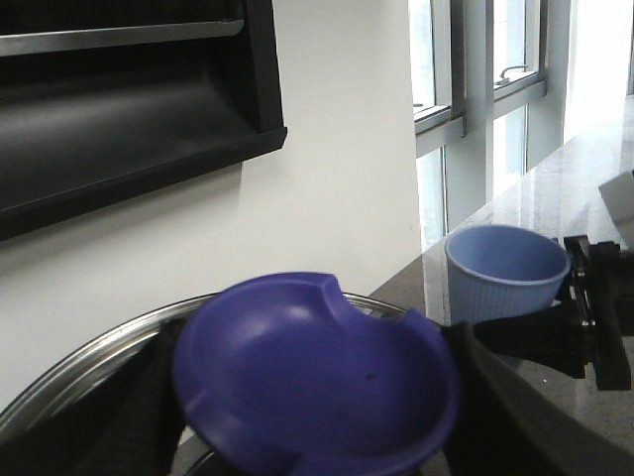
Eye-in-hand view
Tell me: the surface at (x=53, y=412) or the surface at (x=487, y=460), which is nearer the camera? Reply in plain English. Of the two, the surface at (x=53, y=412) and the surface at (x=487, y=460), the one nearest the camera is the surface at (x=487, y=460).
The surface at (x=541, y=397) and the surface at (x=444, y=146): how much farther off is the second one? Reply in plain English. Compared with the surface at (x=541, y=397), the surface at (x=444, y=146) is farther from the lens by 63.4in.
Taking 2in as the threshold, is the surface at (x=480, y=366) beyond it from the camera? Yes
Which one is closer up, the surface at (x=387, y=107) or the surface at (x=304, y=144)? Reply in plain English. Between the surface at (x=387, y=107) and the surface at (x=304, y=144), the one more in the foreground is the surface at (x=304, y=144).
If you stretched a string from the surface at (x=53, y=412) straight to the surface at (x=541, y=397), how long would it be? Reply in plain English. The distance separating the surface at (x=53, y=412) and the surface at (x=541, y=397) is roughly 8.8in.
